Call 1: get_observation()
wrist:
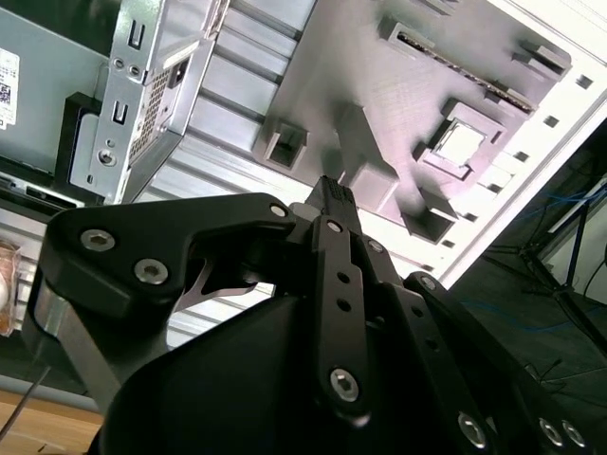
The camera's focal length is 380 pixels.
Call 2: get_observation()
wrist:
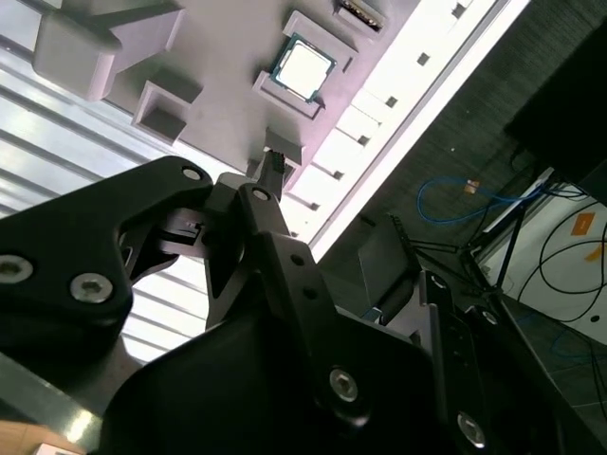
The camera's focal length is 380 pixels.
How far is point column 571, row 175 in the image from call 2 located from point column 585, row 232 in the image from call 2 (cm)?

47.0 cm

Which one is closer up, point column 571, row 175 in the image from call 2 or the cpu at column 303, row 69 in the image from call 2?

the cpu at column 303, row 69 in the image from call 2

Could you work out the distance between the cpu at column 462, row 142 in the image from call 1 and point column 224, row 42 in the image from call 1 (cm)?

23.0 cm

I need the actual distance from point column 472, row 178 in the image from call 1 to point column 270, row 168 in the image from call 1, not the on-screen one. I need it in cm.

20.4 cm

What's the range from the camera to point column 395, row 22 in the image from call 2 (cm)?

27.4 cm

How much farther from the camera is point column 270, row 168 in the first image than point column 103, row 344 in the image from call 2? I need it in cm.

32.0 cm

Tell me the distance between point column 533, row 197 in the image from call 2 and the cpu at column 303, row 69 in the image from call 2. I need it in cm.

104.4 cm

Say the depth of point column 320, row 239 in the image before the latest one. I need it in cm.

11.1 cm

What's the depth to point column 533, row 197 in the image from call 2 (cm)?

107.9 cm

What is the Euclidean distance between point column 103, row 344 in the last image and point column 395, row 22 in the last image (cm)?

29.0 cm

